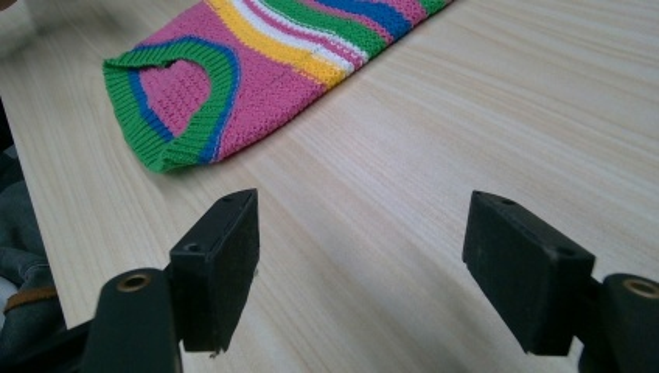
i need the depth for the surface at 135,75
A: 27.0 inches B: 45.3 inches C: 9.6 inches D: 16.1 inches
C: 9.6 inches
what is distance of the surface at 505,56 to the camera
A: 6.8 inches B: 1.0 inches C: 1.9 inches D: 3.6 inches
A: 6.8 inches
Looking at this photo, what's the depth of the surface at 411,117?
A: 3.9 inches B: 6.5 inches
B: 6.5 inches
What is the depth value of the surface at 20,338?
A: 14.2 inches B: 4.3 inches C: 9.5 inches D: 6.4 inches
C: 9.5 inches
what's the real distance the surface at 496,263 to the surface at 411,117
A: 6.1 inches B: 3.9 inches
B: 3.9 inches
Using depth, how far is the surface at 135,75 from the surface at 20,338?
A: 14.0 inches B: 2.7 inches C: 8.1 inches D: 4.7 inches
C: 8.1 inches
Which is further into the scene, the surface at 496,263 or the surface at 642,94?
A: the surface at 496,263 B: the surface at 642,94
B: the surface at 642,94
